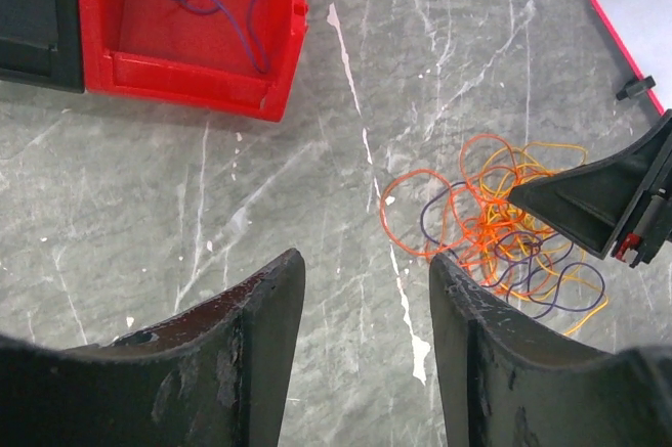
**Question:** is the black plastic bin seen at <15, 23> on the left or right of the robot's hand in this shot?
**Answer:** left

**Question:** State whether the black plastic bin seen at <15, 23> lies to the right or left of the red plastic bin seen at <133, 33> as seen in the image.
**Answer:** left

